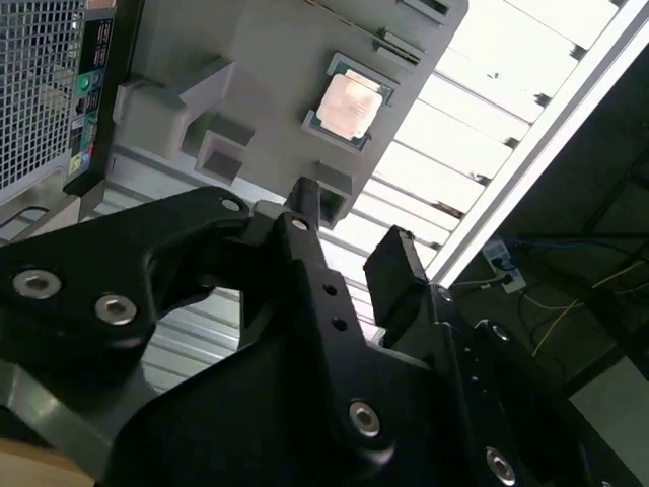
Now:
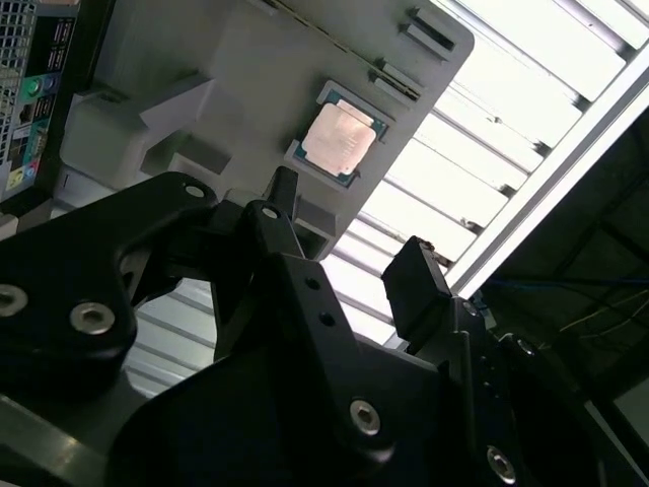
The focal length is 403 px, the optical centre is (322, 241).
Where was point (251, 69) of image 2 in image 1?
[267, 49]
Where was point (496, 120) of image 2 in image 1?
[496, 76]
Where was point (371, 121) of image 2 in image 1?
[377, 86]
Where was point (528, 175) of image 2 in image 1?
[530, 125]
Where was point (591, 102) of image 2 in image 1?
[586, 50]
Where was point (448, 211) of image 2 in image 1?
[457, 166]
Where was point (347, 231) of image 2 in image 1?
[363, 191]
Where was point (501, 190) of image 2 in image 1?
[506, 142]
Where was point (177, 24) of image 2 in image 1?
[199, 15]
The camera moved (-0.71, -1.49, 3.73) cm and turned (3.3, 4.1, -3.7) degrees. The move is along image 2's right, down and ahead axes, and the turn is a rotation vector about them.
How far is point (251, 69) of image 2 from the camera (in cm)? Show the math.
Match in image 1: (267, 49)
Lens distortion: small
Corrected for the turn = (267, 49) rotated by (-3.3, -4.1, 3.7) degrees = (251, 71)
Disparity in y = 71 - 69 = 2 px, too small to triangulate
Depth ≈ 27.7 cm
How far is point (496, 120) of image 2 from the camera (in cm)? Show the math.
Match in image 1: (496, 76)
Lens distortion: small
Corrected for the turn = (496, 76) rotated by (-3.3, -4.1, 3.7) degrees = (469, 117)
Disparity in x = 469 - 496 = -27 px
Pixels from centre = 469 - 322 = 147 px
Depth = (focal length × move right - pixels from centre × move ahead) / disparity = (403 × (-0.71) - 147 × 3.73) / (-27) = (-286.13 - 548.31) / (-27) = -834.44 / (-27) = 30.9 cm
